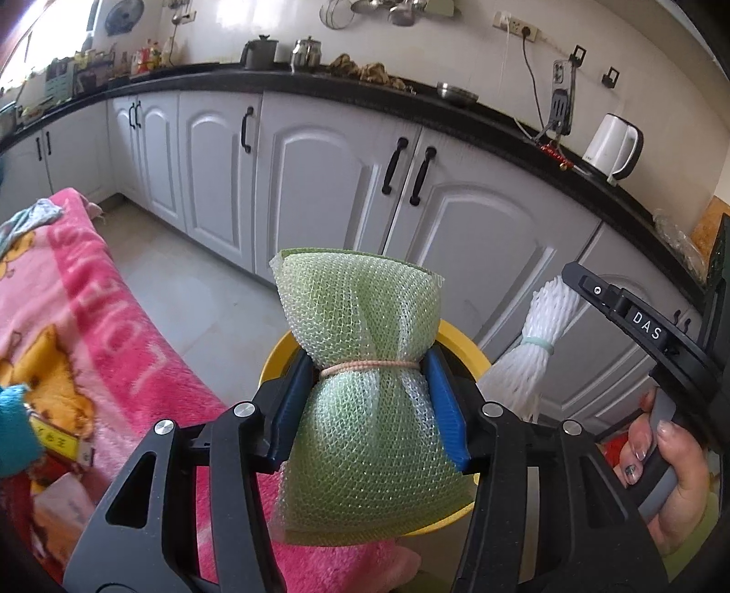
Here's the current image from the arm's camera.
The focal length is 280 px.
(1) Along the viewing direction, how far away is the spot at (x=366, y=510) (centimeters)? Leave out the unit.
Solution: 6.7
(2) Find the depth of the spot at (x=192, y=176). Measure in centimeters. Leave out the unit.
Solution: 77.4
(3) Say how far the spot at (x=212, y=345) is from the spot at (x=366, y=510). Measure in centimeters. Leave out the unit.
Solution: 89.3
(4) Give the depth of the spot at (x=212, y=345) relative to the camera. Measure in centimeters. Leave out the unit.
Solution: 80.3
(5) How much deeper does the spot at (x=353, y=68) sit in the image than the spot at (x=365, y=216) (centimeters)? Leave out the unit.
Solution: 12.4
